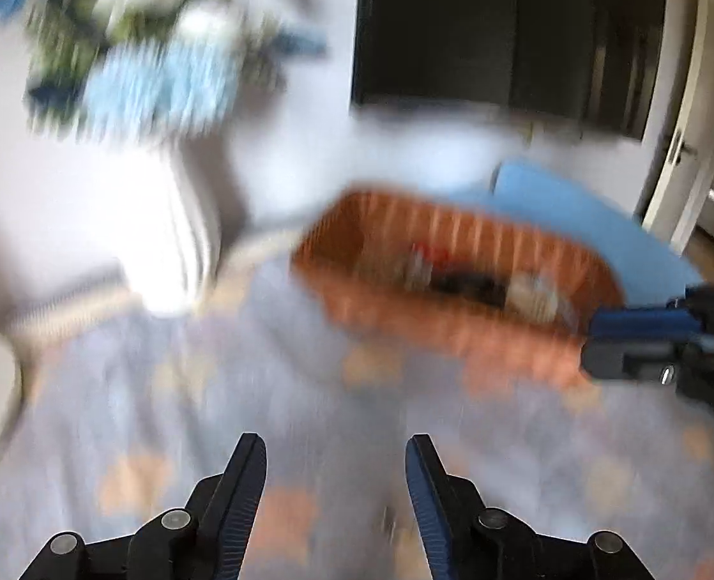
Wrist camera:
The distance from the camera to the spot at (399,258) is 40.3 cm.
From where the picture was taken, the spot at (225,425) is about 24.4 cm away.
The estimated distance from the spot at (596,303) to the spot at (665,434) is 14.6 cm.
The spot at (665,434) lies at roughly 26.2 cm from the camera.
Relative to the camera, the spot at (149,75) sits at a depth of 19.5 cm.
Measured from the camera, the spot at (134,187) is 25.8 cm away.
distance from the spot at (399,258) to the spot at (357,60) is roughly 20.1 cm
